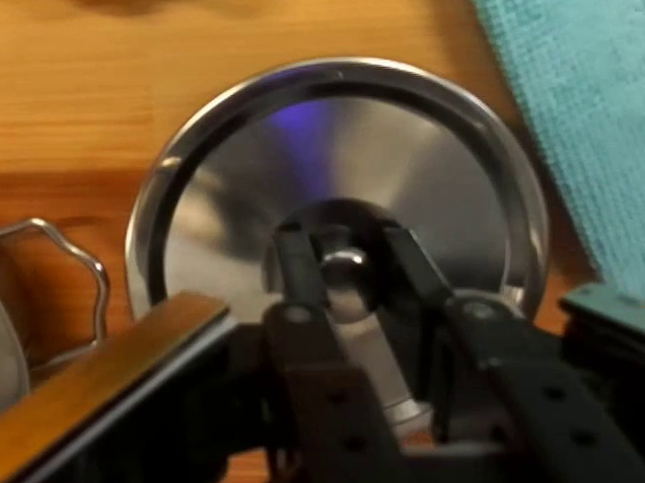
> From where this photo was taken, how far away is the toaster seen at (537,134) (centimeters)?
can't see any toaster
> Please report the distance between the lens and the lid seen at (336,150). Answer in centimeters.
17.8 centimetres
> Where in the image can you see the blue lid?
not in frame
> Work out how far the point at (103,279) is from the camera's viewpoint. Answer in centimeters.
19.6 centimetres
